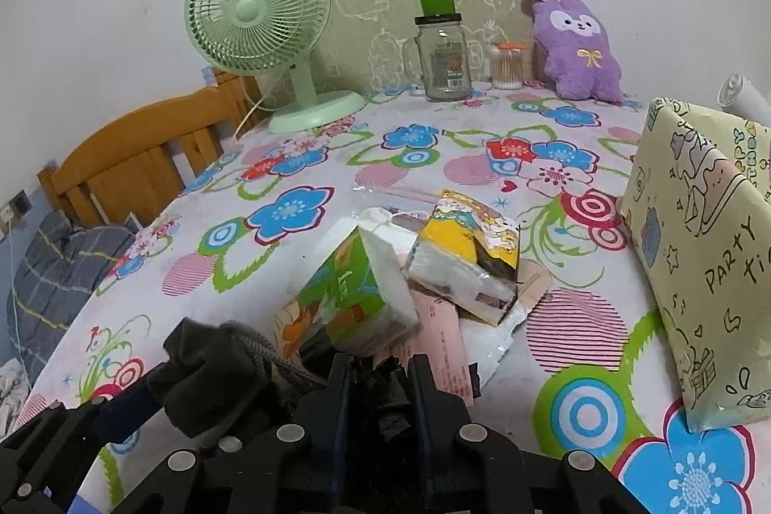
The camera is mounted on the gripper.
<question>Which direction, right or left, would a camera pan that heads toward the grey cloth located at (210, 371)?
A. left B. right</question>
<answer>A</answer>
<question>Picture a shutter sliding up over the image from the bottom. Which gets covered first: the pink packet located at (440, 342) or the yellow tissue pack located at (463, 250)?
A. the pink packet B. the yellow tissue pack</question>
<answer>A</answer>
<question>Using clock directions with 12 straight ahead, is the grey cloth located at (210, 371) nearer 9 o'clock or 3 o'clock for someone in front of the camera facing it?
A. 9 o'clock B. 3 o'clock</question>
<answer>B</answer>
